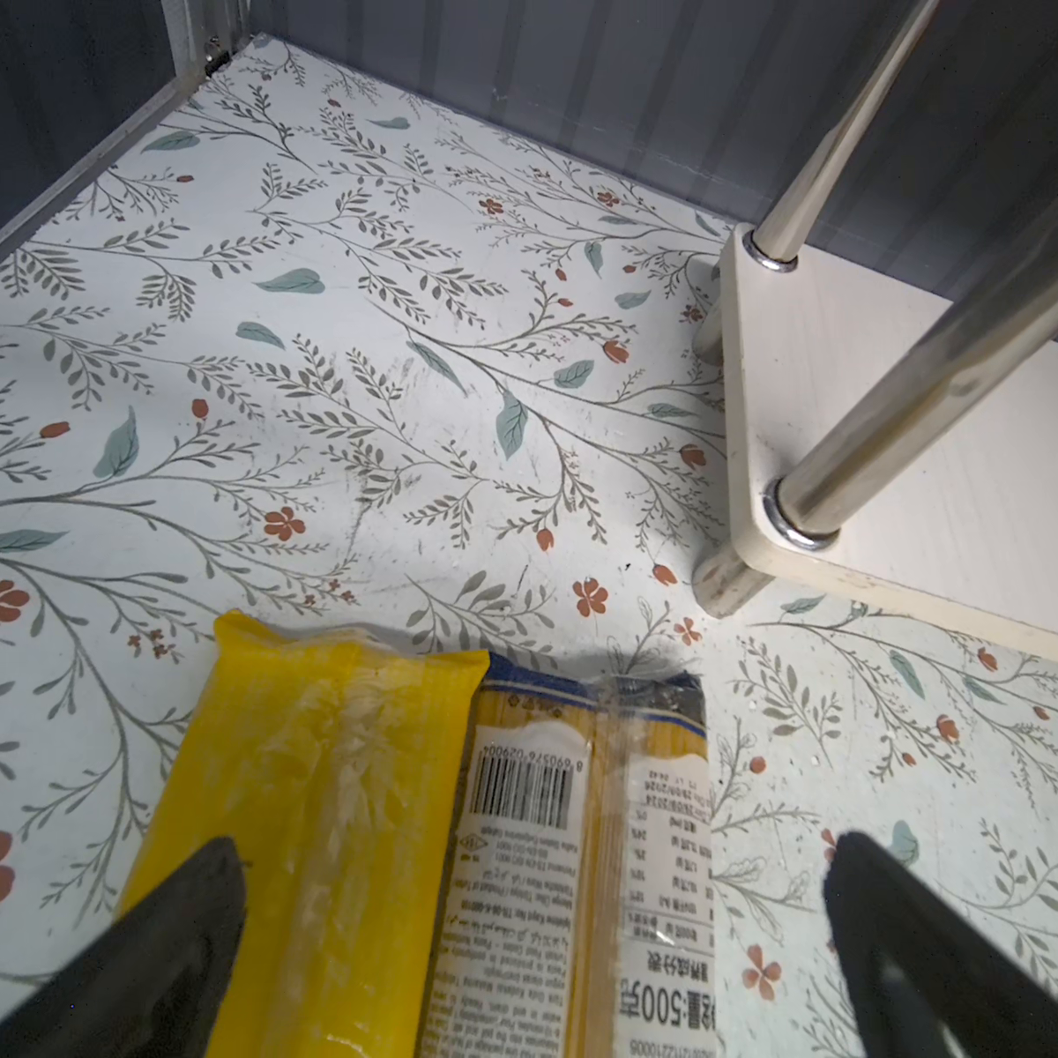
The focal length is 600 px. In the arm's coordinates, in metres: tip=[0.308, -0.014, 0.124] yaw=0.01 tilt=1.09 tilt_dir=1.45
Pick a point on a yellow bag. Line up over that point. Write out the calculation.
Yellow bag: at (319, 796)
Where the gripper would land: (449, 918)
Offset right in the picture: about -0.041 m
Offset up in the picture: about 0.027 m
Picture right, in the arm's axes = (cos(yaw), sin(yaw)) = (cos(0.01), sin(0.01)) = (1.000, 0.010)
Picture up, in the arm's axes = (-sin(yaw), cos(yaw)) = (-0.010, 1.000)
Move = offset right * picture right + offset up * picture up = -0.041 * (1.000, 0.010) + 0.027 * (-0.010, 1.000) = (-0.041, 0.027) m
New position = tip + move = (0.308, -0.014) + (-0.041, 0.027) = (0.267, 0.013) m
Length of the move = sqrt((-0.041)^2 + 0.027^2) = 0.049 m
Lined up already (within 0.02 m)? 0.049 >= 0.02, so no
